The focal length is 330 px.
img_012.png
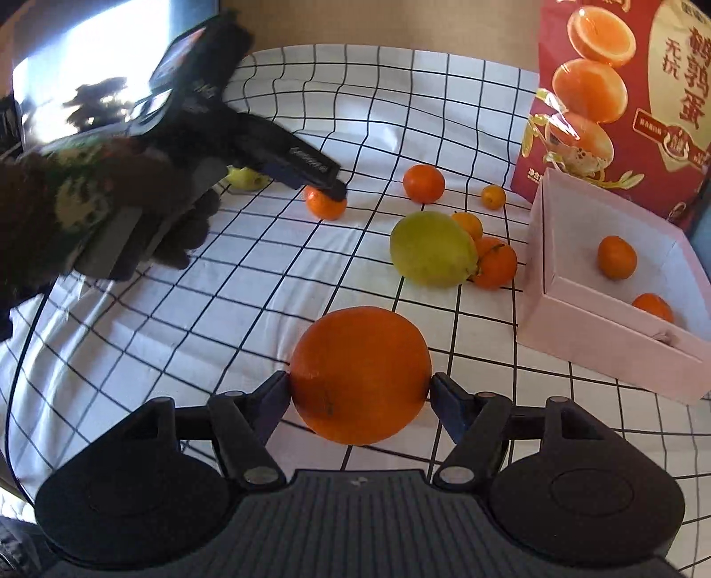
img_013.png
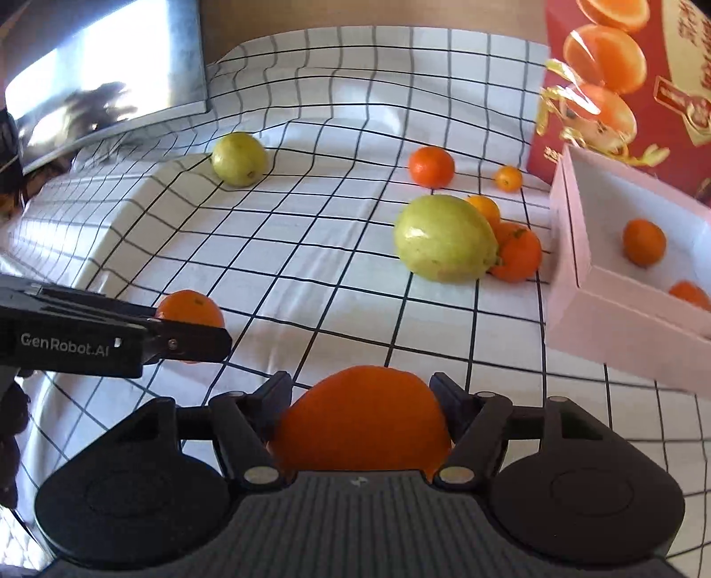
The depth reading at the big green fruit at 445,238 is 18.7 centimeters.
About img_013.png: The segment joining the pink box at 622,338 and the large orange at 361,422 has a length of 16.7 centimeters.
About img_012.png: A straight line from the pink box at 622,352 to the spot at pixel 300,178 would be 26.4 centimeters long.
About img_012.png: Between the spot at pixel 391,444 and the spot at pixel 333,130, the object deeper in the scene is the spot at pixel 333,130.
